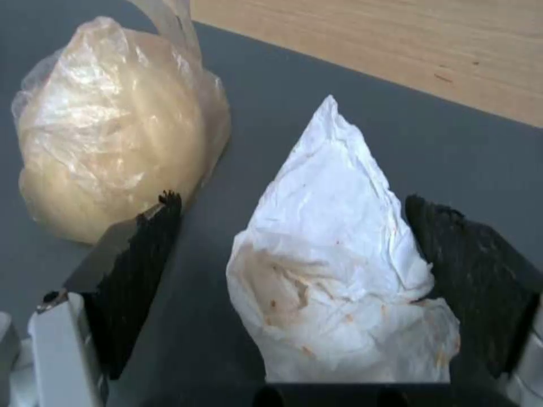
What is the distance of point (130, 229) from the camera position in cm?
9.0

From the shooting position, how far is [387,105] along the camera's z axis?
17.1 centimetres

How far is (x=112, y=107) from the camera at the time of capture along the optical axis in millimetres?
100

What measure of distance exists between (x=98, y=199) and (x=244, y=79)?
0.385ft

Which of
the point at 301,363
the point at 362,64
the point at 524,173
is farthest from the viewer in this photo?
the point at 362,64

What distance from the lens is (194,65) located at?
12.5 centimetres

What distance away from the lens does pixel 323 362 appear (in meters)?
0.084

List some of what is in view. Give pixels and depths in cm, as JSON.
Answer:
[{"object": "crumpled tissue", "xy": [340, 272], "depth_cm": 9.4}]

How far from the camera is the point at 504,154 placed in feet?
0.486

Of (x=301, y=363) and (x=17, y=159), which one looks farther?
(x=17, y=159)

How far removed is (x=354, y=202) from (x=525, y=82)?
0.168 m

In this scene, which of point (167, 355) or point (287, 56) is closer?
point (167, 355)

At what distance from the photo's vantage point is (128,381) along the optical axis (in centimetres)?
9.6

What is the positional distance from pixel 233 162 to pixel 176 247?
46mm

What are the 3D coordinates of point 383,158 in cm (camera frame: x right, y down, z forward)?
(6.0, -1.8, 14.8)

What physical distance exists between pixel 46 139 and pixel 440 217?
0.485 feet

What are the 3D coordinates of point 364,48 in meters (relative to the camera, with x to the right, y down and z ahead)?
(0.071, -0.089, 0.211)

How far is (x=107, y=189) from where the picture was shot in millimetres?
102
